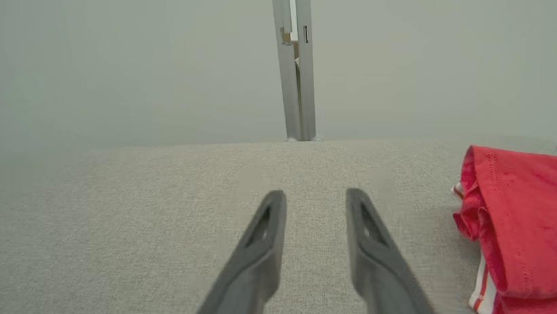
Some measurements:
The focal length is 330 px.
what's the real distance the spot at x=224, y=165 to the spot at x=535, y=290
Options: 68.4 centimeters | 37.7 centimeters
37.7 centimeters

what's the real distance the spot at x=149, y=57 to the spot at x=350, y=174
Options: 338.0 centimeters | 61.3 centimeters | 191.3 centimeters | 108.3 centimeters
61.3 centimeters

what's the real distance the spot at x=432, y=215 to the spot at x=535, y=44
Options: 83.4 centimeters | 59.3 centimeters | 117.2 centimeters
59.3 centimeters

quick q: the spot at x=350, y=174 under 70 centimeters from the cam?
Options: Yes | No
Yes

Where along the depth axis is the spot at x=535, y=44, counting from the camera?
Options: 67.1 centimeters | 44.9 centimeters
67.1 centimeters

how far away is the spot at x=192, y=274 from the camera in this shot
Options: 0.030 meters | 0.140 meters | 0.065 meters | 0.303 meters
0.303 meters

